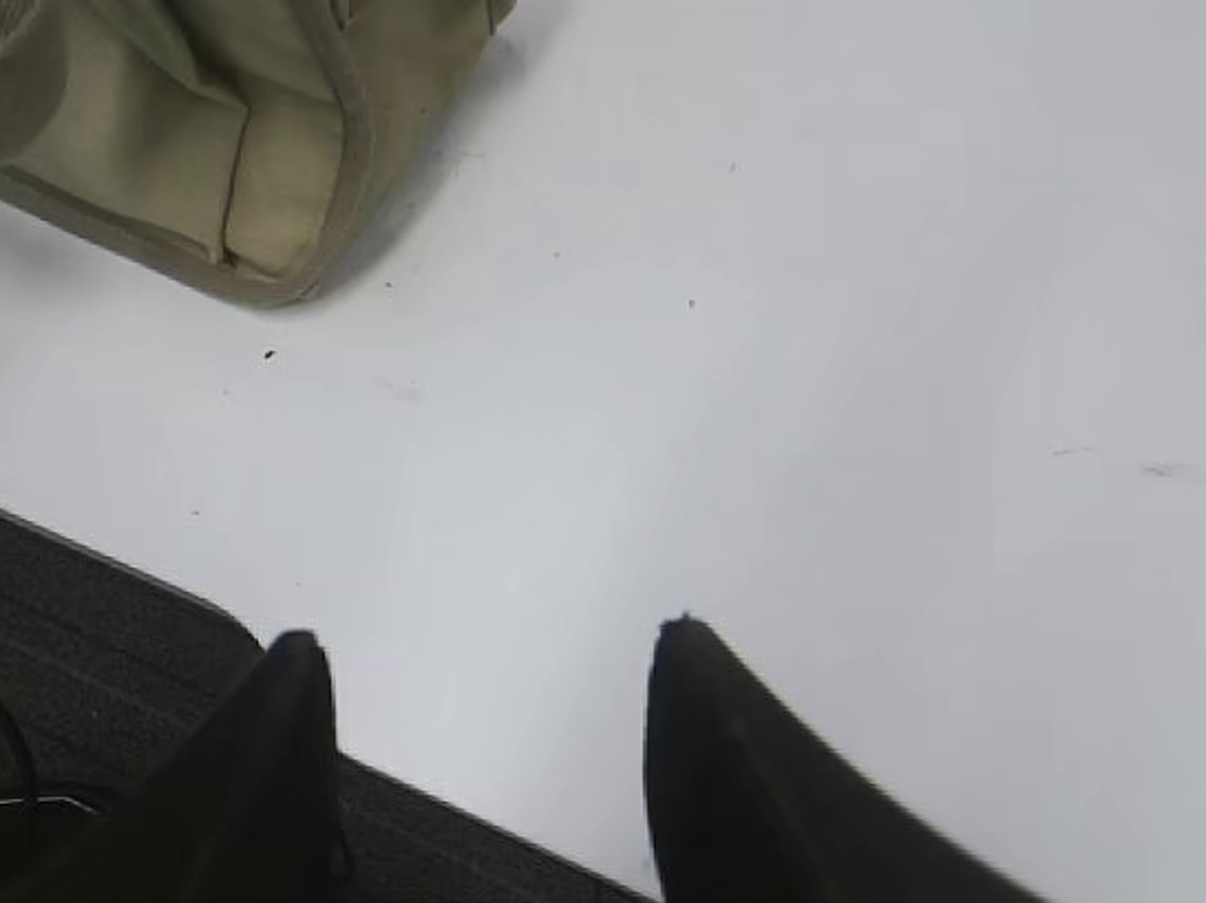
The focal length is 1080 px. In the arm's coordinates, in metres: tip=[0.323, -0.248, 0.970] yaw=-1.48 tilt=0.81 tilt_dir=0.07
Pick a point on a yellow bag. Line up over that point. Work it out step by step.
Yellow bag: pixel (127, 113)
Spot straight below the gripper: (451, 899)
Gap right in the picture ~ -0.105 m
Gap up in the picture ~ 0.214 m
Picture right, in the arm's axes = (cos(yaw), sin(yaw)) = (cos(-1.48), sin(-1.48)) = (0.091, -0.996)
Picture up, in the arm's axes = (-sin(yaw), cos(yaw)) = (0.996, 0.091)
Move = gap right * picture right + gap up * picture up = -0.105 * (0.091, -0.996) + 0.214 * (0.996, 0.091) = (0.204, 0.124) m
Target = tip + move = (0.323, -0.248) + (0.204, 0.124) = (0.527, -0.124) m
Length of the move = sqrt(0.204**2 + 0.124**2) = 0.239 m
Lined up before the move (within 0.02 m)? 0.239 >= 0.02, so no
